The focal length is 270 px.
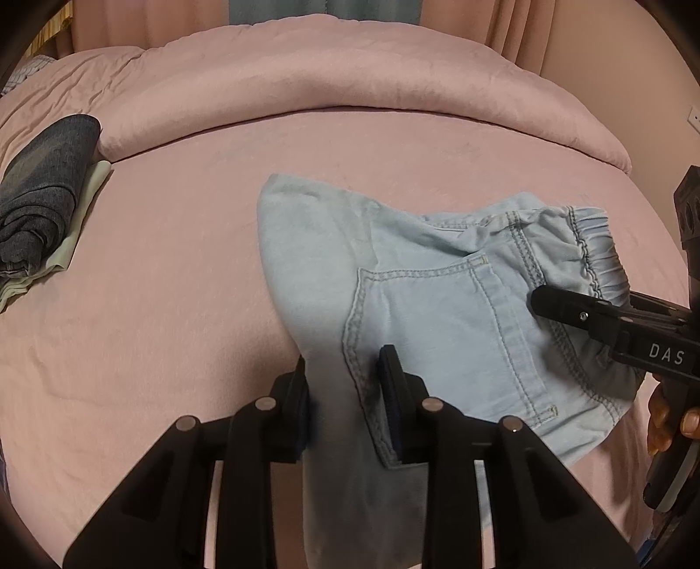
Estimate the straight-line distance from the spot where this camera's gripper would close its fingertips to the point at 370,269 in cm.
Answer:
4.8

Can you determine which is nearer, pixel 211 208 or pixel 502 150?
pixel 211 208

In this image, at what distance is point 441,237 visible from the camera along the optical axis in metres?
0.154

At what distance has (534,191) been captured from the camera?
8.83 inches

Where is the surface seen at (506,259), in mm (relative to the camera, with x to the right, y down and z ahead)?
(98, -19, 145)

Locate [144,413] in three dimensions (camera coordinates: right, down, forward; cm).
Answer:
(-11.1, 6.7, 10.6)

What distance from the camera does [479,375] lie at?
0.121 m

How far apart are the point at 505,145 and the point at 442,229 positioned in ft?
0.786

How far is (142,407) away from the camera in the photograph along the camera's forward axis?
0.353 ft

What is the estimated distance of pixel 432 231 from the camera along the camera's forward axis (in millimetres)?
155

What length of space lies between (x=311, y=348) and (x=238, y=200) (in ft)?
0.469

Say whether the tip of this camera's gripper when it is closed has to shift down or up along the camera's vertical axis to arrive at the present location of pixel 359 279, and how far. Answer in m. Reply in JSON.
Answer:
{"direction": "up", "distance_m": 0.040}

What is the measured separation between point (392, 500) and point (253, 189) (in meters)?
0.224

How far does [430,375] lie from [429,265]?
0.206 feet

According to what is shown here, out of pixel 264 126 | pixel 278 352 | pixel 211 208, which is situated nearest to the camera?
pixel 278 352

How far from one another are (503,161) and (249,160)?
0.275 metres

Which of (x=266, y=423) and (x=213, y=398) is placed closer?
(x=266, y=423)

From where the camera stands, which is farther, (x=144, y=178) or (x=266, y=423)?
(x=144, y=178)

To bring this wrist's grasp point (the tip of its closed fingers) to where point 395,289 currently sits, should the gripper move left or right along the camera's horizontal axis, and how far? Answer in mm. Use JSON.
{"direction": "right", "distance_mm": 25}

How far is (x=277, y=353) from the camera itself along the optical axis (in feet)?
0.430

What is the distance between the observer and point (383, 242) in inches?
5.99

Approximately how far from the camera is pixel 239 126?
256mm

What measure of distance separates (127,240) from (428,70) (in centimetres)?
39.6

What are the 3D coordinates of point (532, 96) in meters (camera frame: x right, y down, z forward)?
(0.306, -0.322, 0.277)

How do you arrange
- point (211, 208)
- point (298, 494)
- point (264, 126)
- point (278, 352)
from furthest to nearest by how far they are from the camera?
point (264, 126), point (211, 208), point (278, 352), point (298, 494)

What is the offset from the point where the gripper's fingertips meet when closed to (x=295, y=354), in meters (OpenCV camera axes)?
(-0.026, -0.003, 0.001)

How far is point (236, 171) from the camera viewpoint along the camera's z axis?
8.28 inches
